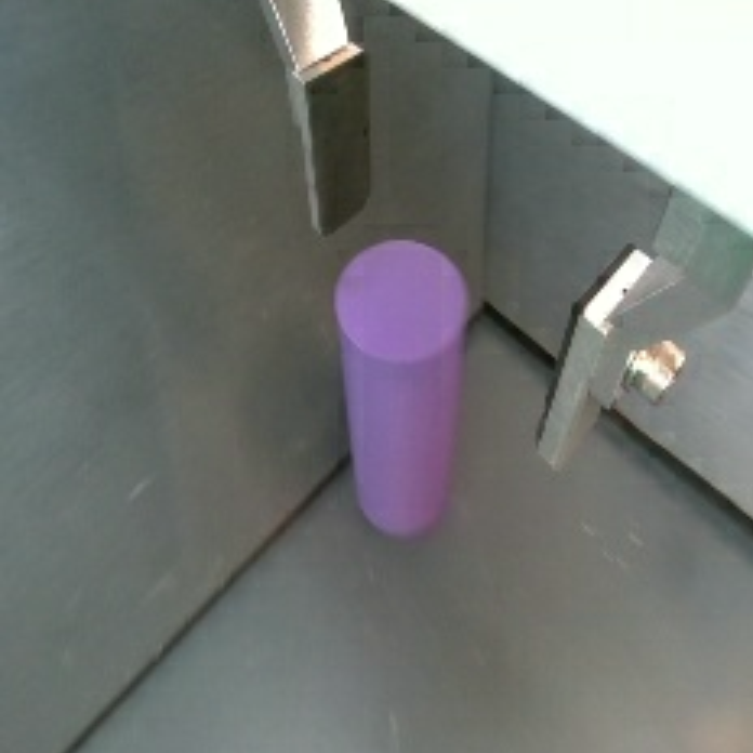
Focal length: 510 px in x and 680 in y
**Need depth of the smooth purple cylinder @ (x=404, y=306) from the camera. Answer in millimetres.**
193 millimetres

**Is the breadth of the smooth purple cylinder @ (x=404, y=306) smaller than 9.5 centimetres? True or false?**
true

